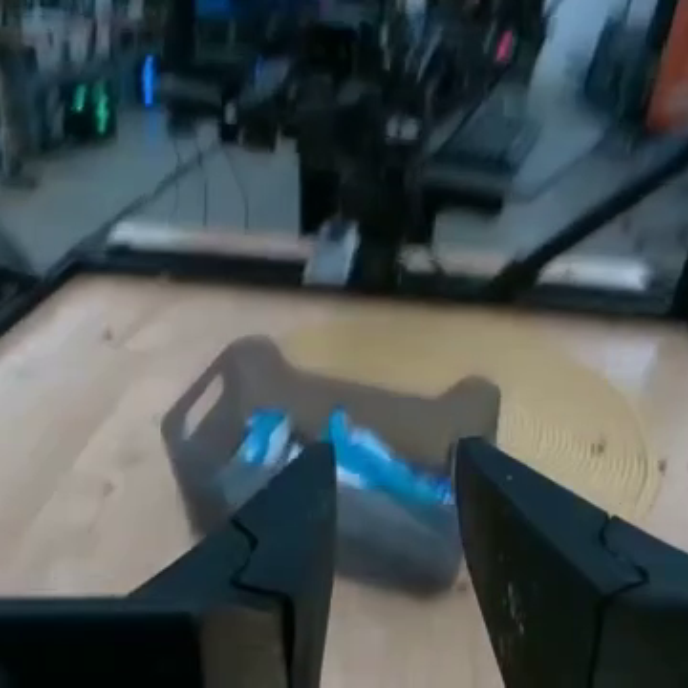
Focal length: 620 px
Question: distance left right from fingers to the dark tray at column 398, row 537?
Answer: right: 2.8 centimeters

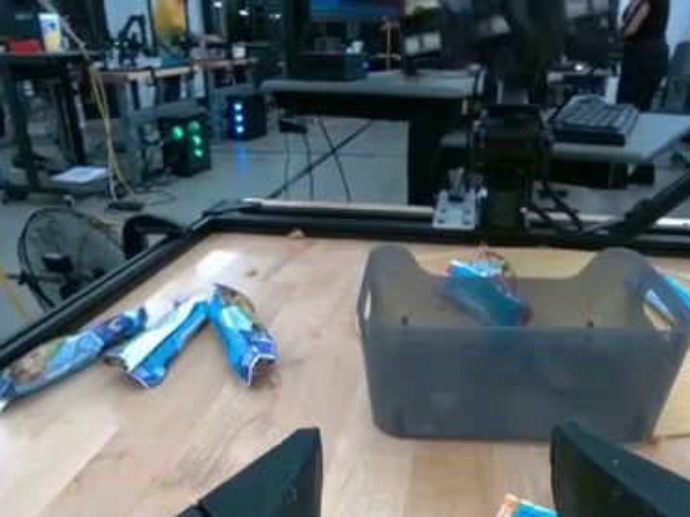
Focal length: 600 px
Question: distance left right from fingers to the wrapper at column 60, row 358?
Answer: left: 24.2 centimeters

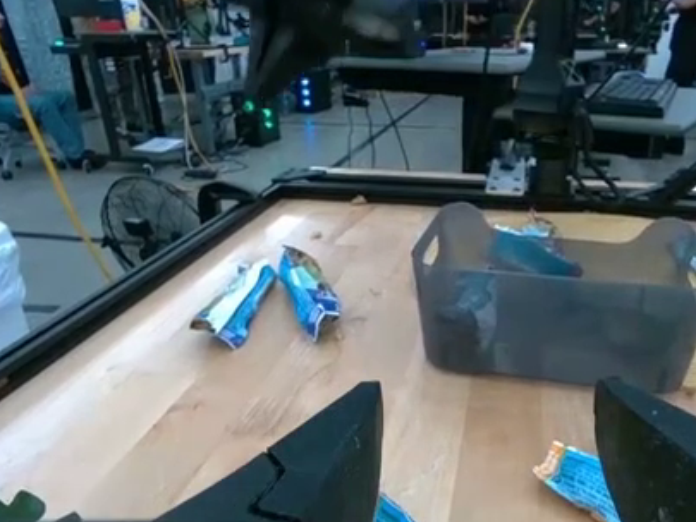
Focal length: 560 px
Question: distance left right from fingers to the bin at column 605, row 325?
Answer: right: 9.7 centimeters

